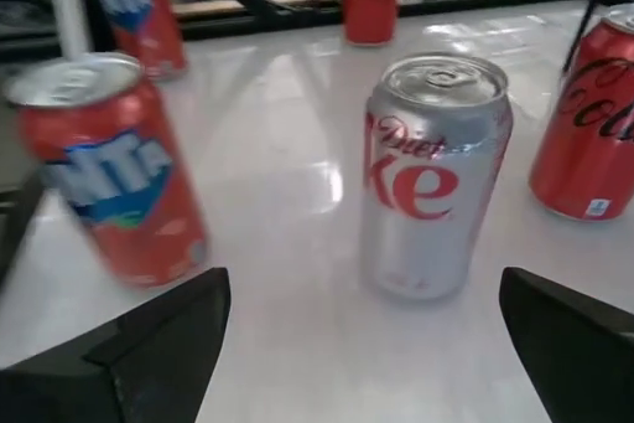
After a top-bottom mirror of this image, would the red strawberry soda can at (141, 17) sit in the right or left half?
=> Left.
Would the left-right distance between the silver can at (438, 109) and the red strawberry soda can at (141, 17) start shrinking if the silver can at (438, 109) rolled toward the left of the picture?
=> Yes.
Suppose scene points in front of the lens get negative z values. Which object's z is the maximum of the two, the silver can at (438, 109) or the red strawberry soda can at (141, 17)?
=> The silver can.
With y growing downward, would a filter keeping objects whose y is greater than the y of the red strawberry soda can at (141, 17) keep the silver can at (438, 109)?
=> Yes.
